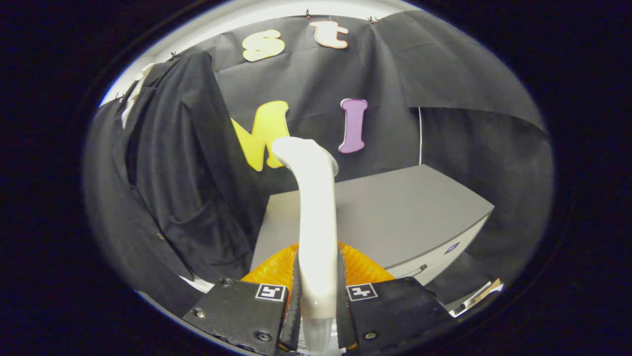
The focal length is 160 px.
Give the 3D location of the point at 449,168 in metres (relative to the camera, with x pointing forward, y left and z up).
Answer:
(0.571, -0.617, 0.065)

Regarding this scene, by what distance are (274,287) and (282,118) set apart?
64.3cm

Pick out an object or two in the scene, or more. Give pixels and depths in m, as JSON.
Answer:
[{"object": "white garment steamer", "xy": [316, 217], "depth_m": 0.130}]

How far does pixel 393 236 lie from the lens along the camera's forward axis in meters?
0.224

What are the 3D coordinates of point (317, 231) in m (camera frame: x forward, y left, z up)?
(0.121, 0.003, -0.047)

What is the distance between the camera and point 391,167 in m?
0.767

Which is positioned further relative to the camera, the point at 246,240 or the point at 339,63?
the point at 339,63

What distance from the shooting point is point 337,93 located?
582mm

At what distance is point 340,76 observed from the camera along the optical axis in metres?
0.545

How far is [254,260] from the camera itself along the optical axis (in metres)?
0.212

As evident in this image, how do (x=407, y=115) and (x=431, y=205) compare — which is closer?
(x=431, y=205)

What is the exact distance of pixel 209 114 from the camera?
17.8 cm

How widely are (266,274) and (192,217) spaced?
0.198 m

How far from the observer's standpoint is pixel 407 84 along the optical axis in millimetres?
516

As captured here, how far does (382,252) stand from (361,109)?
0.657 m

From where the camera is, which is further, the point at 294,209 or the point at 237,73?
the point at 237,73

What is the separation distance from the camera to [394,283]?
6.0cm

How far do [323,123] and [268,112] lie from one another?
0.237 meters
